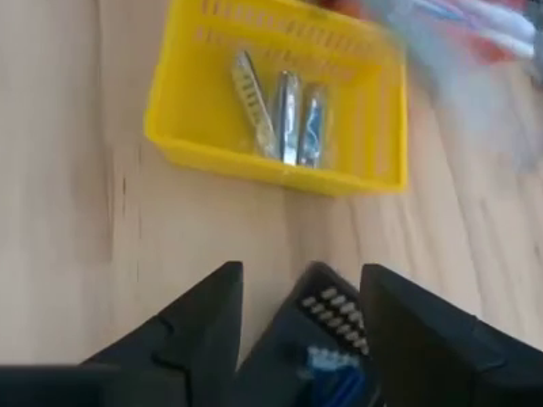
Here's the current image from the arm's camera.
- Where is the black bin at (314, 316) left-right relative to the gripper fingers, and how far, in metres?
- 0.017 metres to the right
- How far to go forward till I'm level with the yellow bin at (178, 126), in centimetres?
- 19.0 centimetres
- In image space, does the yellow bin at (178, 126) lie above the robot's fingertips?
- yes
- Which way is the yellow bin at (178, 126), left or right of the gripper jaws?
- left
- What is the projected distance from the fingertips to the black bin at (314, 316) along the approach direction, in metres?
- 0.134 metres
